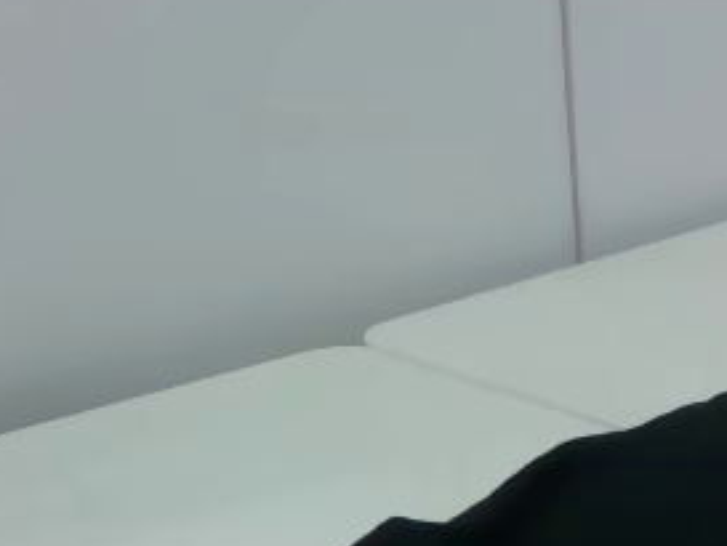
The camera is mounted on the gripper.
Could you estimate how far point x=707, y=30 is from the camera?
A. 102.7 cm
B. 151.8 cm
A
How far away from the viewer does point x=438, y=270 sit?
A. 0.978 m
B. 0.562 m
A
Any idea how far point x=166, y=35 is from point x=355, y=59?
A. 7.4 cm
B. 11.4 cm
B
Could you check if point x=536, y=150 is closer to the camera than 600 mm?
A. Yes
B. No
B
